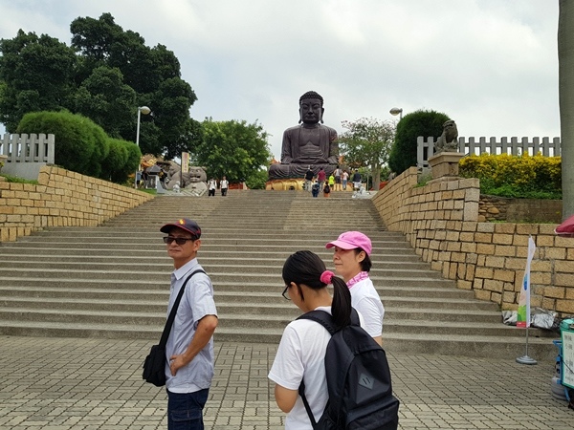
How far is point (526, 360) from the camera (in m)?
6.398
